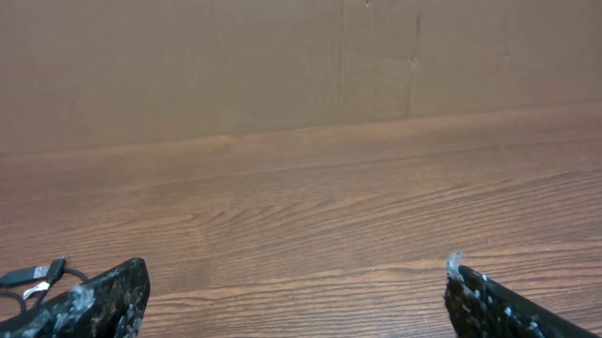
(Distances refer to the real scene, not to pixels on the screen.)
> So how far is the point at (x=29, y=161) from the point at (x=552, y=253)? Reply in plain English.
About 80.7 cm.
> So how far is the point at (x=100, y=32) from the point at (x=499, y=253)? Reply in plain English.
About 65.8 cm.
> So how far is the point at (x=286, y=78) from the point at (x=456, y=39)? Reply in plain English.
About 33.5 cm.
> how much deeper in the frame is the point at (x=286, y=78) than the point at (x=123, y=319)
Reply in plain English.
by 49.6 cm
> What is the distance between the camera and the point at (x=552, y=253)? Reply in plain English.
Somewhere near 30.8 cm.
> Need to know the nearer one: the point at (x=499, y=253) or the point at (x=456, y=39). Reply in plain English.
The closer one is the point at (x=499, y=253).
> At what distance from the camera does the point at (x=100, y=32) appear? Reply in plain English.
I'd say 50.8 cm.
